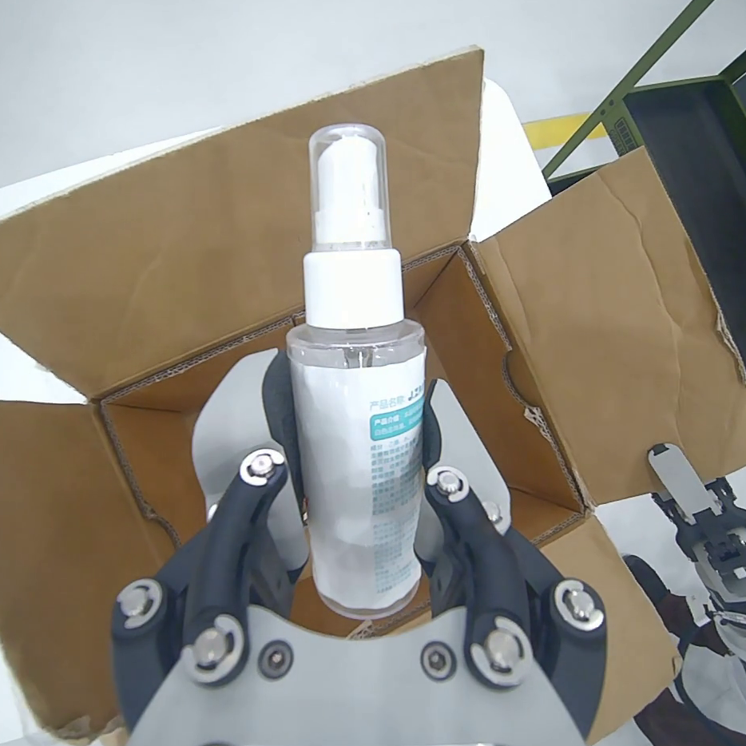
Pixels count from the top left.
**If the robot was trying to centre the box located at [577, 335], did its aim overshoot to the left?
A) yes
B) no**
A

**If a pan meant to centre the box located at [577, 335] went the wrong way, which edge of the view would the box located at [577, 335] drift toward, right or left?
A) left
B) right**
B

